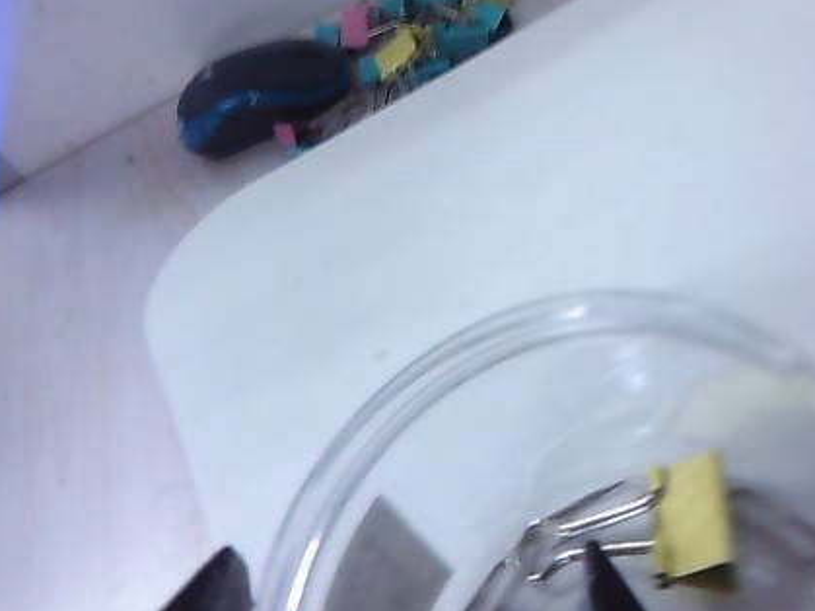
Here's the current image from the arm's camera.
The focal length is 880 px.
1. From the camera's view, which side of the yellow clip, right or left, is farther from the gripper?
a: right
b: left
a
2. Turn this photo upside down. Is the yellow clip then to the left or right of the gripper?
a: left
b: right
a
